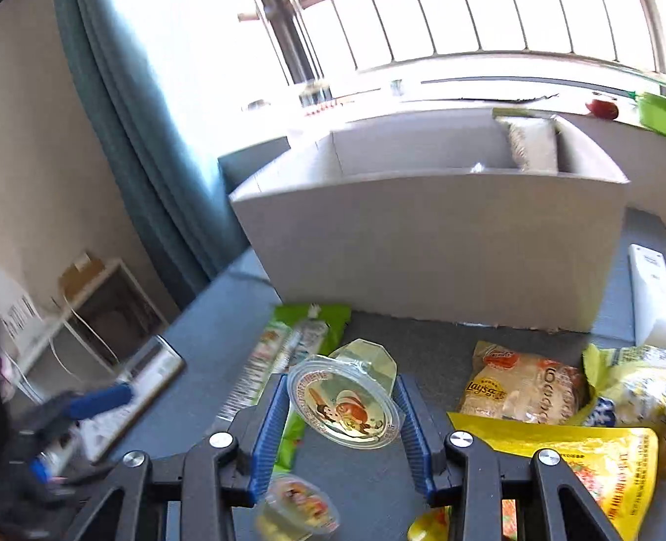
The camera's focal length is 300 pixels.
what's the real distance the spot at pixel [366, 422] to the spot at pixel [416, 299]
135 mm
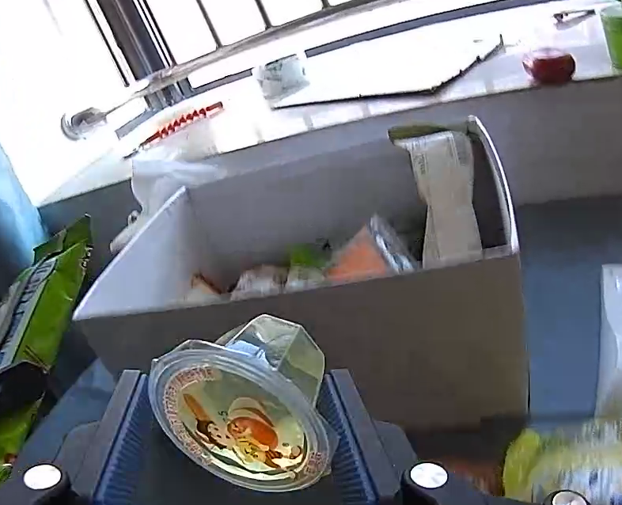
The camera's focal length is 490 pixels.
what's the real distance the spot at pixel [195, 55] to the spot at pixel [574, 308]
953 mm
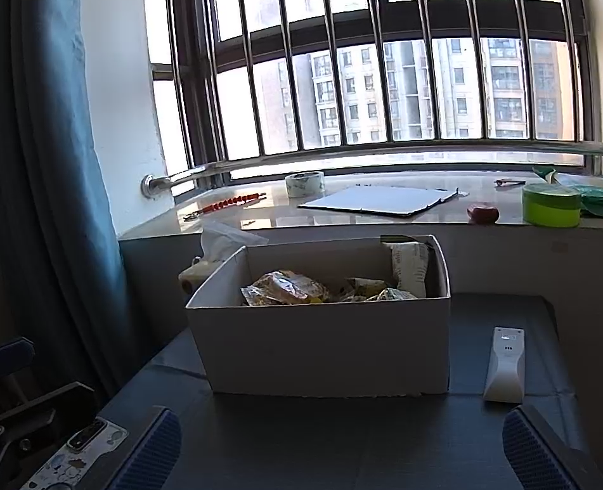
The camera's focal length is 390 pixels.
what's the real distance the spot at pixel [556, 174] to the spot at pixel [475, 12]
461 mm
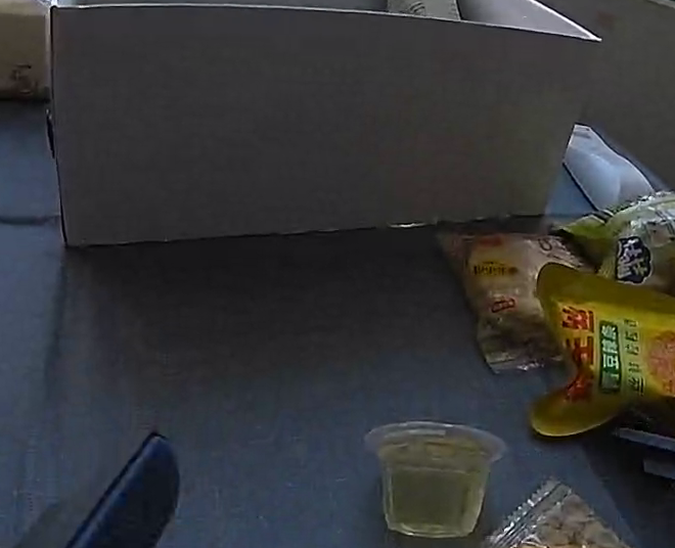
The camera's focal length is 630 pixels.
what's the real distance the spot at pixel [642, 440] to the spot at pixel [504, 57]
198 mm
